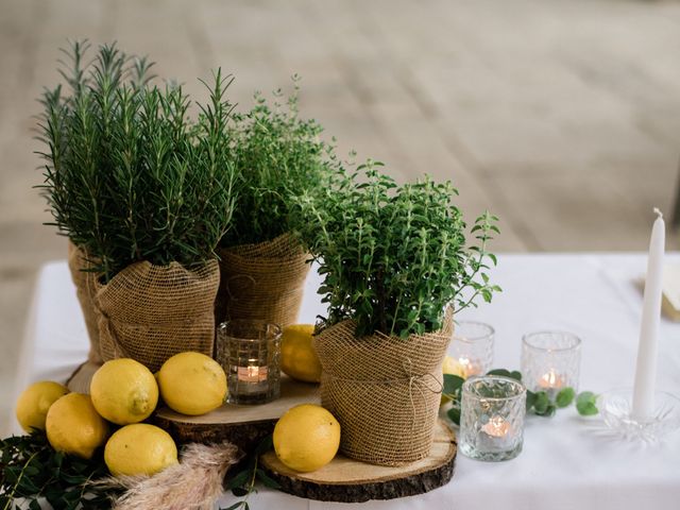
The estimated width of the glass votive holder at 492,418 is 0.06 m.
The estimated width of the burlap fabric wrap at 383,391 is 0.15 m.
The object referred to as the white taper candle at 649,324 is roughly 0.22 m long.
